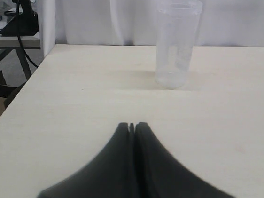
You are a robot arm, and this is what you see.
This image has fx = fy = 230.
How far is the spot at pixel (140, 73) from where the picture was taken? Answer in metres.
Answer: 0.546 metres
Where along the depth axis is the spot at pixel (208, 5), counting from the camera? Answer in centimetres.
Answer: 60.2 centimetres
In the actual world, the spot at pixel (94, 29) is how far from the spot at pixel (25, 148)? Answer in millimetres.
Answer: 396 millimetres
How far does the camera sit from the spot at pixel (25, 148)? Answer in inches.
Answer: 14.3 inches
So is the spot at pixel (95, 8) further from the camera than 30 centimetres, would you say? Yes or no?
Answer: yes
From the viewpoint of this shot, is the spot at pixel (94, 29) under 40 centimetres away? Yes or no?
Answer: no
